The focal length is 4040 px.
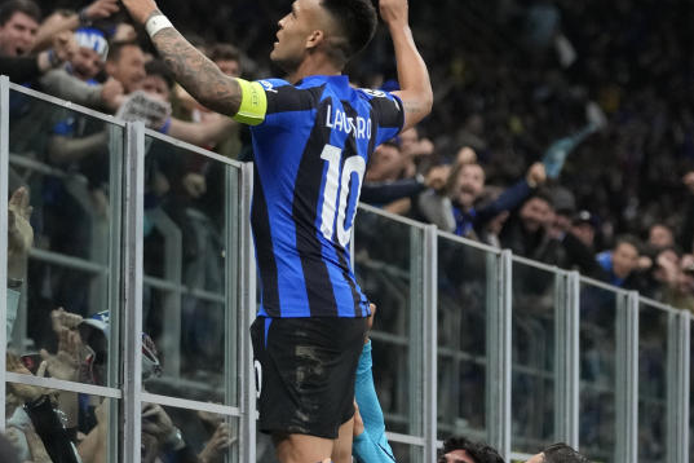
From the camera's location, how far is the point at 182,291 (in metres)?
14.0

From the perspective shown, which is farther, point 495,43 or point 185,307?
point 495,43

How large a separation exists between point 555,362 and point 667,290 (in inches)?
207

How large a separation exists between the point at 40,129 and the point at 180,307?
167 centimetres

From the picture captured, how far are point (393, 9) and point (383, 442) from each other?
144 cm

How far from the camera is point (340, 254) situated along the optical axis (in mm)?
12117

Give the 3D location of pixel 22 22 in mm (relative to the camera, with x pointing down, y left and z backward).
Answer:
(-891, 1385, -17241)

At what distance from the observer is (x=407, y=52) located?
42.5 ft

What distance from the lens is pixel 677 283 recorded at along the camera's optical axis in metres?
26.2

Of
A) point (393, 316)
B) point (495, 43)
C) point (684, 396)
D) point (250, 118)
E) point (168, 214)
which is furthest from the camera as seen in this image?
point (495, 43)

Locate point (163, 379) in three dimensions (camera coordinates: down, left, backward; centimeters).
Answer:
(50, 62, -1367)

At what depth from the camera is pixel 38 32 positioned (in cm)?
1683

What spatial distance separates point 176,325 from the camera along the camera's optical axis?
1388cm

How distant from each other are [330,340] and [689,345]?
41.8 feet

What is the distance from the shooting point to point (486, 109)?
48777mm

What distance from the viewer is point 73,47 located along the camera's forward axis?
16693 millimetres

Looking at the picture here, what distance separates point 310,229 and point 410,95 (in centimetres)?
102

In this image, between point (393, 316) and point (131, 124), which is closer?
point (131, 124)

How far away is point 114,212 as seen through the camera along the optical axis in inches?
521

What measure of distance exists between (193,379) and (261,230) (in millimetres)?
2107

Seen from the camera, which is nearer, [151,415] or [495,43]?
[151,415]

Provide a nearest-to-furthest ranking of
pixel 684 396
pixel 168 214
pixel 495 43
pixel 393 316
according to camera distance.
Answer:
pixel 168 214
pixel 393 316
pixel 684 396
pixel 495 43

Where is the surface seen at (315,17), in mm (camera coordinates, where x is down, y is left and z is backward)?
(-637, 92, -12025)
